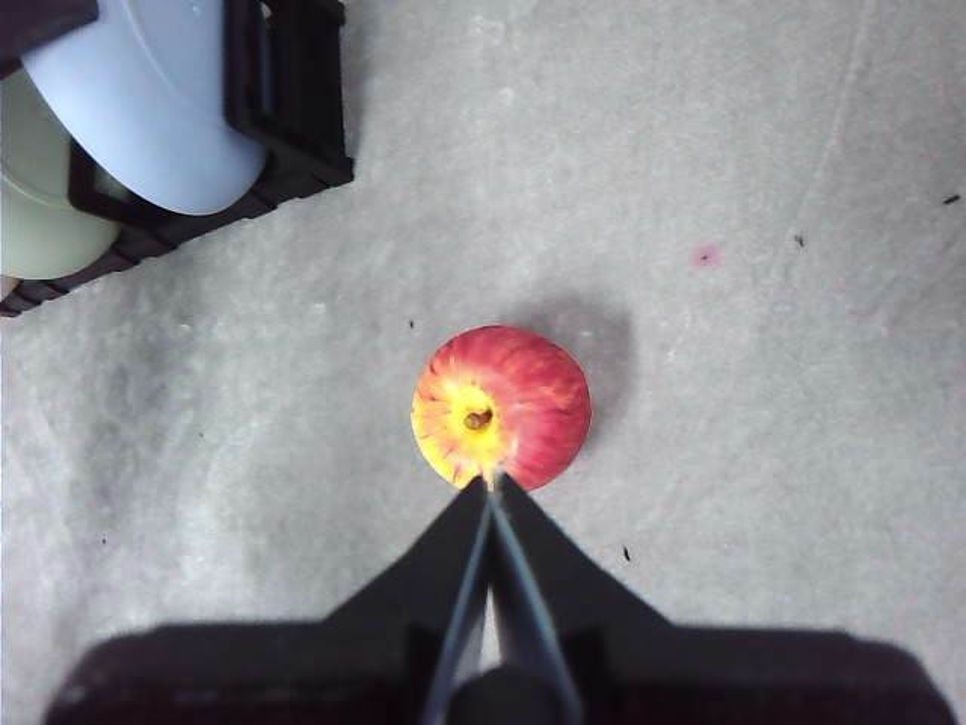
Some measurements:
How far past the fingertips, in the pointing direction, is the apple (centimeters)?
12.8 cm
Side offset from my fingertips to the apple (centimeters)?
right by 0.3 cm
